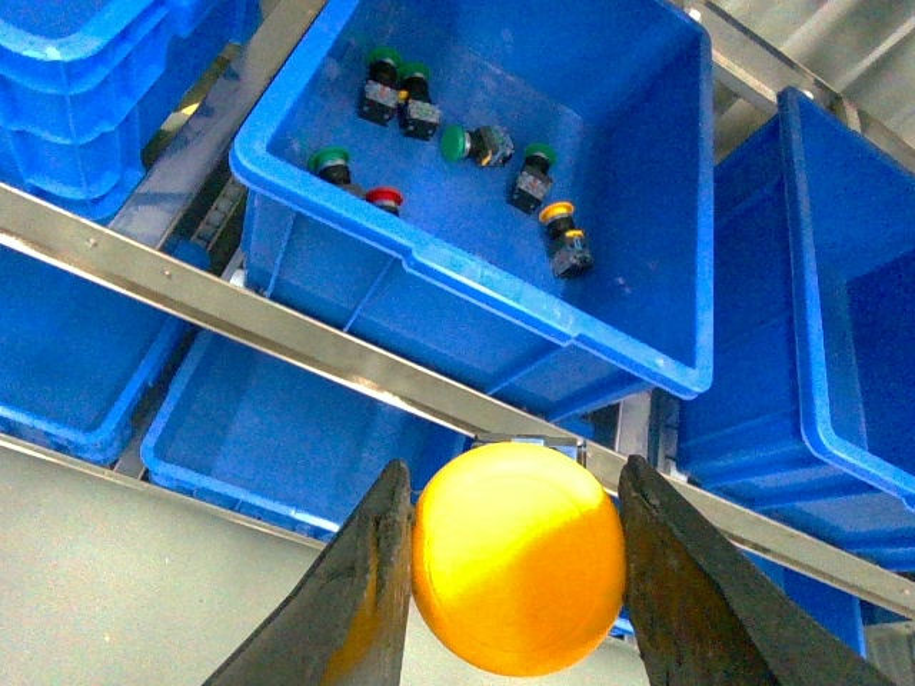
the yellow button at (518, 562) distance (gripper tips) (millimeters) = 17
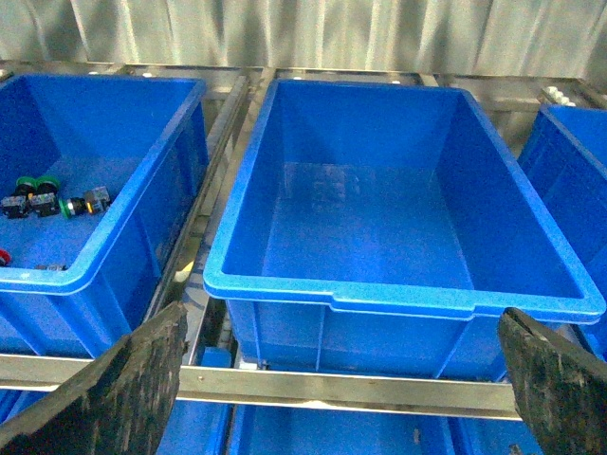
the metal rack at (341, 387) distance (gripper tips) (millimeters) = 345
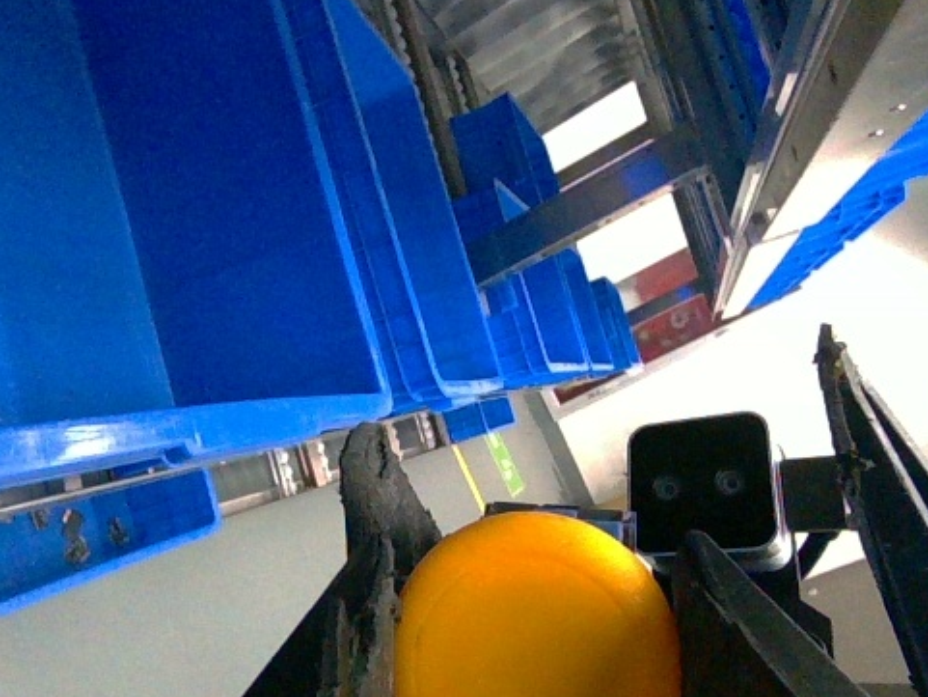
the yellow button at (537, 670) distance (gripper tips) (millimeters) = 18
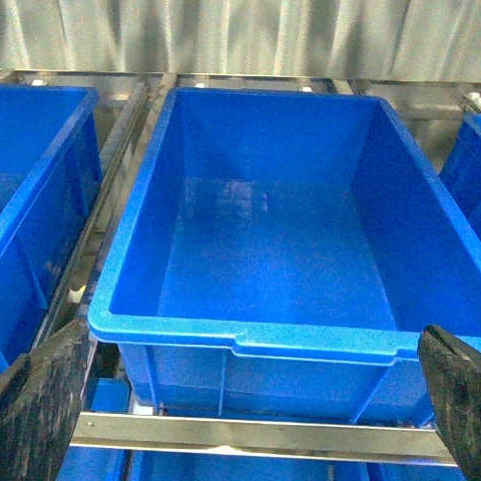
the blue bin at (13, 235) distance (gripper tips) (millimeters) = 364
